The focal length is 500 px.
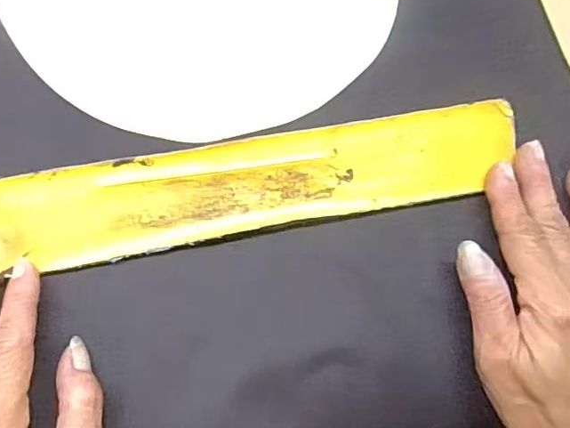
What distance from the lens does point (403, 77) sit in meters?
0.284

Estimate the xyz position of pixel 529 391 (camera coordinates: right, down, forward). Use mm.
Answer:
(107, 79, 240)

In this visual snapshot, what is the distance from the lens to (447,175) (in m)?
0.275

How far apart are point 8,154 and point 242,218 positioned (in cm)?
13.1

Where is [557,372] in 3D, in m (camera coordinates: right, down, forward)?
(0.117, 0.069, 0.235)

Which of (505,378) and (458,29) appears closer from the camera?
(505,378)

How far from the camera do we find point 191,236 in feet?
0.788

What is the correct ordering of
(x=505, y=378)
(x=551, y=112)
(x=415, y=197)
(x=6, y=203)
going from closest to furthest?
(x=6, y=203) < (x=505, y=378) < (x=415, y=197) < (x=551, y=112)

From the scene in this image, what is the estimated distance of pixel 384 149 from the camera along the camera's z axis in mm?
270

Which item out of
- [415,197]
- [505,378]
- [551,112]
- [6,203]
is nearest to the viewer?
[6,203]

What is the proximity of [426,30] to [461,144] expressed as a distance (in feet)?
0.222

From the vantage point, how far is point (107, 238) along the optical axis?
233 mm

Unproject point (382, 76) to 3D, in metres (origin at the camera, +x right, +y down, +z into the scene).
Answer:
(0.051, -0.074, 0.279)

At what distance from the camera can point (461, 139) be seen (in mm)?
278

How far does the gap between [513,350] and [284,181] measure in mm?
130

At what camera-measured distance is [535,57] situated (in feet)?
0.991

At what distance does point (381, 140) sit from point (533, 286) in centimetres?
10.0

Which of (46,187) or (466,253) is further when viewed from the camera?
(466,253)

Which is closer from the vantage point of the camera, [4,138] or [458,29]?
[4,138]

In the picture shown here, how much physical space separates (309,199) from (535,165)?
0.385 ft

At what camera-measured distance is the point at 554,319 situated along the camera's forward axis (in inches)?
9.52

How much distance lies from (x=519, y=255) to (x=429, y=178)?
5.6cm

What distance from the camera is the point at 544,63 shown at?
302 mm
